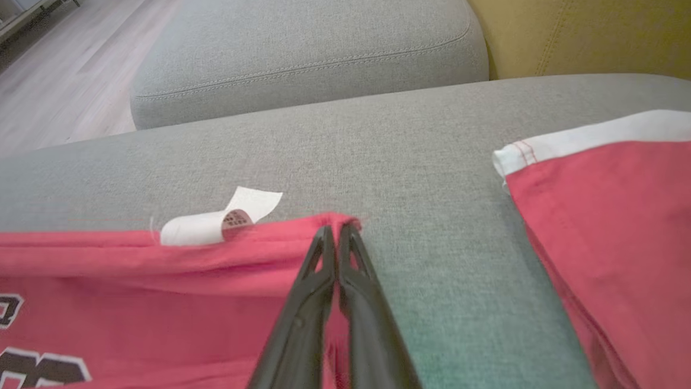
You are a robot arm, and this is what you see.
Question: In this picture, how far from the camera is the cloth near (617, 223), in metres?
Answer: Around 0.124 m.

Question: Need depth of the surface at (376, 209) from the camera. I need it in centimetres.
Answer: I'd say 18.4 cm.

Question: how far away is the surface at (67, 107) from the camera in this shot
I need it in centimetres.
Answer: The depth is 117.7 cm.

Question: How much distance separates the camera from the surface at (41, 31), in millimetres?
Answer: It's about 1965 mm away.

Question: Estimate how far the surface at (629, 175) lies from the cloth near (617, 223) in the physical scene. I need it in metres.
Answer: 0.025 m or so.

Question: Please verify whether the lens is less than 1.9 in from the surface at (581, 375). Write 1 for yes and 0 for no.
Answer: 0

